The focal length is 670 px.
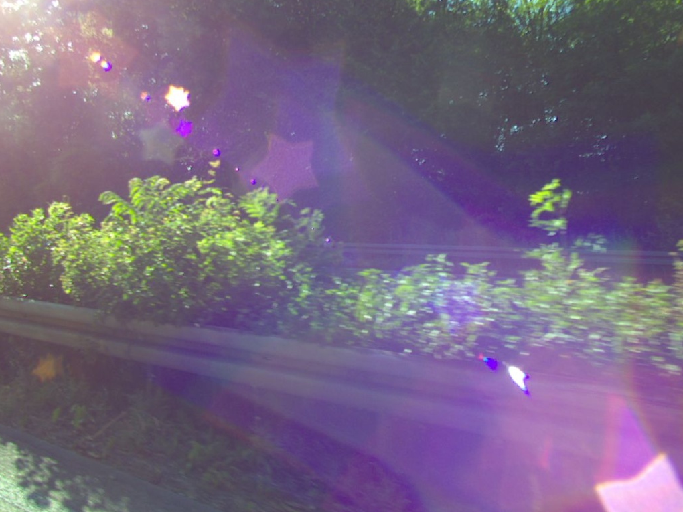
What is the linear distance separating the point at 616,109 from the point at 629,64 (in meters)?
1.18

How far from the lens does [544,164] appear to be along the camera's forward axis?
806 inches

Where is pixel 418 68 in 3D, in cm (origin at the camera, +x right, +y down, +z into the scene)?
(262, -627, 2282)

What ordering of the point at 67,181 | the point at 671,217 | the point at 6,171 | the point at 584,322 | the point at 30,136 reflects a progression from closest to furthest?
the point at 584,322, the point at 671,217, the point at 67,181, the point at 30,136, the point at 6,171

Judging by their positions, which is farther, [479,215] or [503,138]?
[503,138]

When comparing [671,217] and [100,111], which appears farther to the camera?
[100,111]

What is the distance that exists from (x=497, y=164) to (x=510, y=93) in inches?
516

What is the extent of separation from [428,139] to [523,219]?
12.7ft

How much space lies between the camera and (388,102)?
2110cm

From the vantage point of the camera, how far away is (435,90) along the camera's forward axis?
840 inches

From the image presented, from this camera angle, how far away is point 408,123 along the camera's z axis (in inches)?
826

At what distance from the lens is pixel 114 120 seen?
47039 millimetres

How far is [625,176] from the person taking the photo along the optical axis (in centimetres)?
1980

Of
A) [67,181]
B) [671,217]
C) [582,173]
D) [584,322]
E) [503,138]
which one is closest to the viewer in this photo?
[584,322]

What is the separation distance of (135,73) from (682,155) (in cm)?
3965

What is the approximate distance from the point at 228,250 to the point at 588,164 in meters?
19.1

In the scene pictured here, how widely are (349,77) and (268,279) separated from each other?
1739cm

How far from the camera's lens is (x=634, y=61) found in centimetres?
1762

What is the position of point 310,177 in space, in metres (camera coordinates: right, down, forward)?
(-1.18, -2.82, 24.57)

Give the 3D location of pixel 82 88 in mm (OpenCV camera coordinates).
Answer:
(-14939, -9369, 36924)

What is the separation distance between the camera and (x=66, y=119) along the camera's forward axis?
37.8 metres

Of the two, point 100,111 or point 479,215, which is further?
point 100,111

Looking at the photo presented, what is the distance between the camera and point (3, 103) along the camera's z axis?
51.1 m
